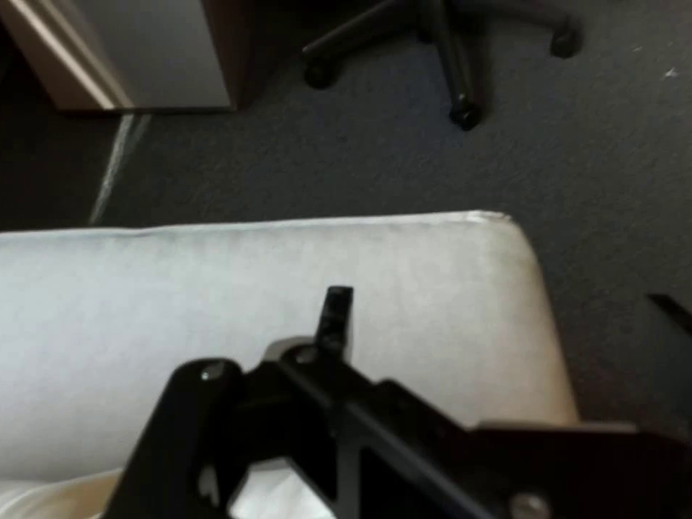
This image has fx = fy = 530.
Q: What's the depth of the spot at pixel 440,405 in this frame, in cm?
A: about 35.3 centimeters
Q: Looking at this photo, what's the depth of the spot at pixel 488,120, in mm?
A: about 1291 millimeters
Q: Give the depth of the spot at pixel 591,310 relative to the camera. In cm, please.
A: about 103.1 centimeters
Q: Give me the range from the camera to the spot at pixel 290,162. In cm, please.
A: about 126.3 centimeters
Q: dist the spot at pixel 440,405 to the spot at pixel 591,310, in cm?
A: about 80.2 centimeters
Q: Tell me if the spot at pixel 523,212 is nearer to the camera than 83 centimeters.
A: no
